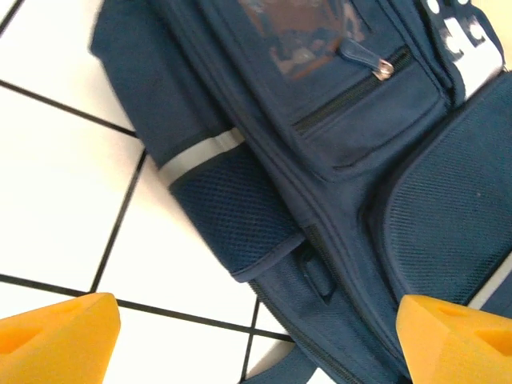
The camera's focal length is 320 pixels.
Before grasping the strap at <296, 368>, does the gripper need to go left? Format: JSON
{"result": false}
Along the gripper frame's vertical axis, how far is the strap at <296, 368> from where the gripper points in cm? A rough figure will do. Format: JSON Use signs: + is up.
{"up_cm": -12}
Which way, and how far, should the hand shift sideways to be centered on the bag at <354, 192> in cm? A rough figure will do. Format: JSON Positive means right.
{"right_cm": 6}
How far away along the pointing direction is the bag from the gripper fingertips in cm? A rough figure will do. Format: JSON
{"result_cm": 10}
